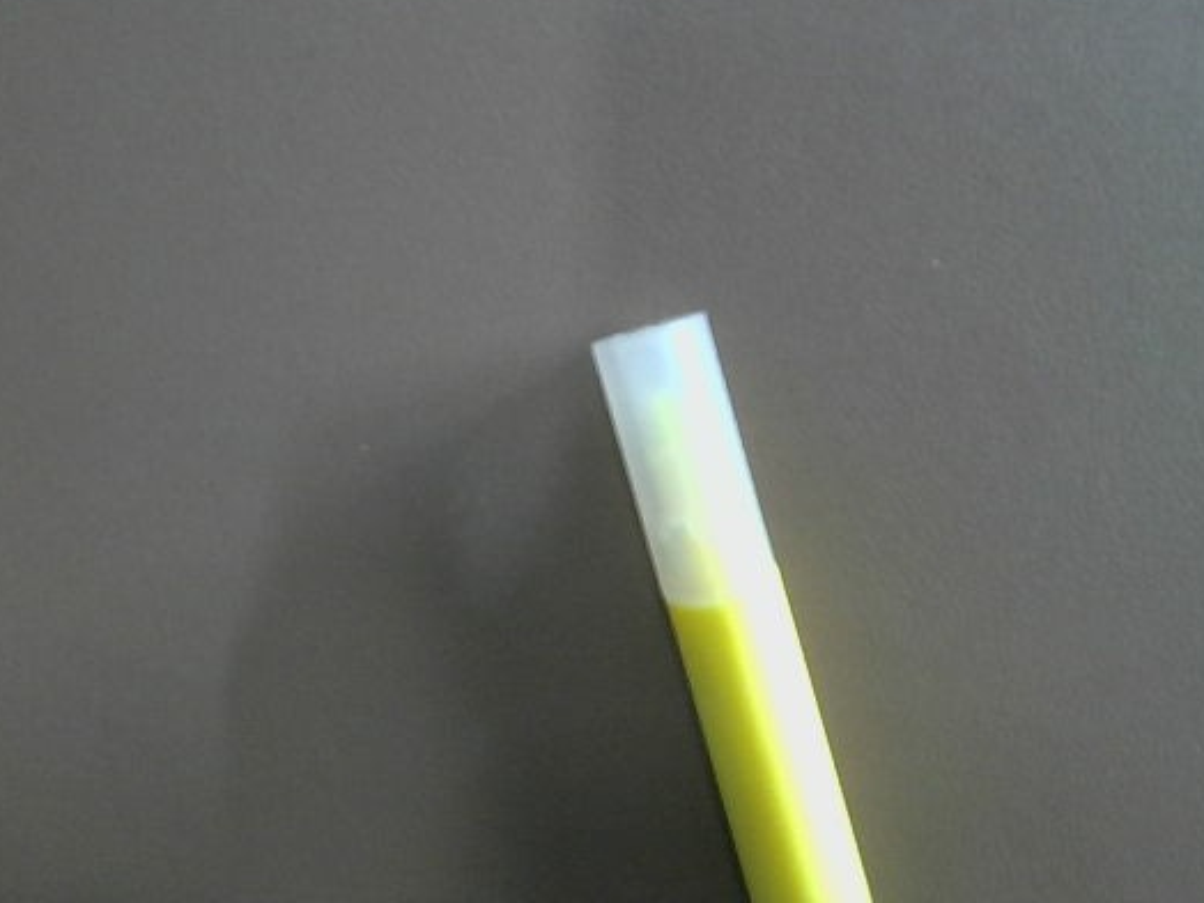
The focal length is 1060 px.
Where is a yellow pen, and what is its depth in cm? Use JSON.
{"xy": [662, 384], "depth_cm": 13.4}
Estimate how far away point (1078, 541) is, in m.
0.147
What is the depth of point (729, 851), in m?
0.149
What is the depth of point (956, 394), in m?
0.146
